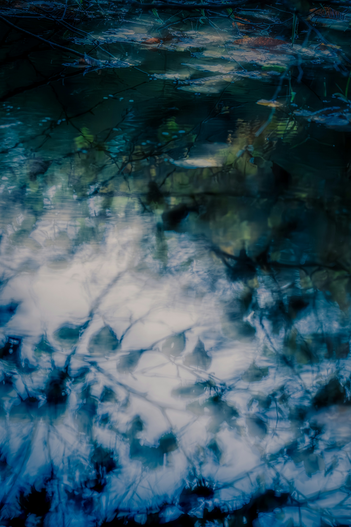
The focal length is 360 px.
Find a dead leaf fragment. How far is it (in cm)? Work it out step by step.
Location: (260, 41)
Opposite edges: (235, 41), (286, 42)
Span in the image = √((286 − 235)² + (42 − 41)²) = 51 px
Real span ≈ 8.0 cm
Distance = focal length × real span ÷ span in the image = 360 × 8.0 ÷ 51 = 56.5 cm
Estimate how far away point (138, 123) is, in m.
0.451
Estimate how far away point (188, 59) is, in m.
0.548
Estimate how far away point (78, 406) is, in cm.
31.4
